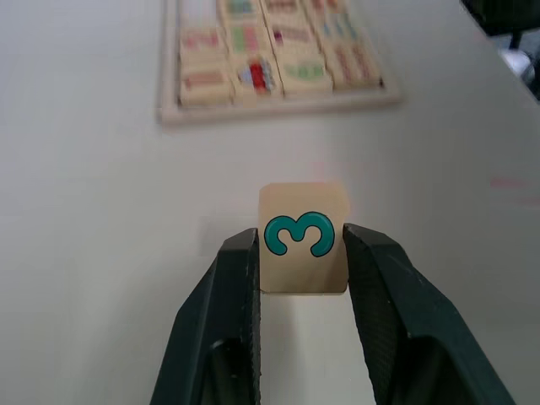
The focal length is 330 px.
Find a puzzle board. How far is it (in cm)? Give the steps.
Position in the image: (272, 58)
Opposite edges: (161, 62), (386, 62)
Size in the image = 386 − 161 = 225 px
Physical size ≈ 13.8 cm
Depth = focal length × physical size / size in the image = 330 × 13.8 / 225 = 20.2 cm
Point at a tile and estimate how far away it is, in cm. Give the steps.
Position in the image: (205, 83)
Opposite edges: (179, 86), (230, 82)
Size in the image = √((230 − 179)² + (86 − 82)²) = 51 px
Physical size ≈ 2.9 cm
Depth = focal length × physical size / size in the image = 330 × 2.9 / 51 = 18.8 cm
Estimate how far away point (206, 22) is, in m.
0.215
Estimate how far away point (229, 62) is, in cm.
19.3
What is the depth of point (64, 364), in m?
0.113
